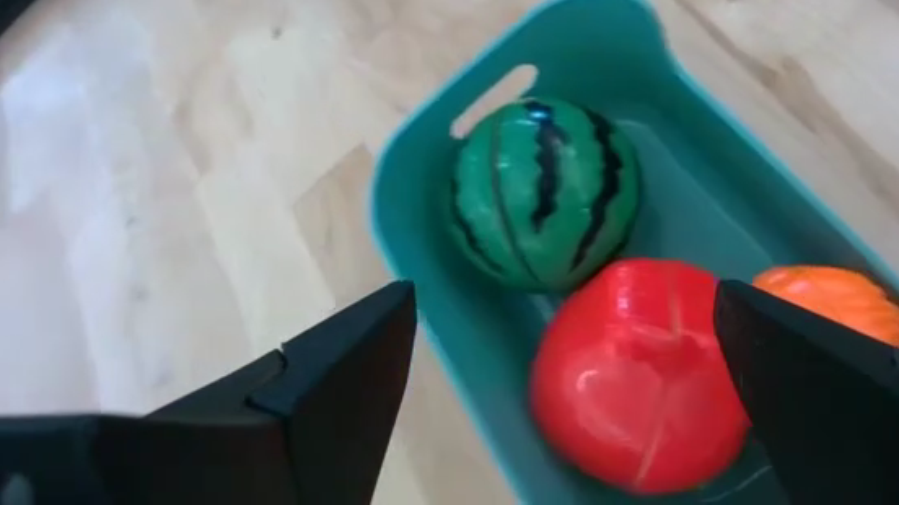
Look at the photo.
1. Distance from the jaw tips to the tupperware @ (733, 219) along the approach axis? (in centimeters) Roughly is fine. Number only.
6
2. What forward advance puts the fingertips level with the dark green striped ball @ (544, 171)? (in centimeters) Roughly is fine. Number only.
4
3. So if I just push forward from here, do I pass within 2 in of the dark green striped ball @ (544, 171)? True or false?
True
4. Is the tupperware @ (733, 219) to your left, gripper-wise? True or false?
False
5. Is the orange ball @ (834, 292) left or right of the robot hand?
right
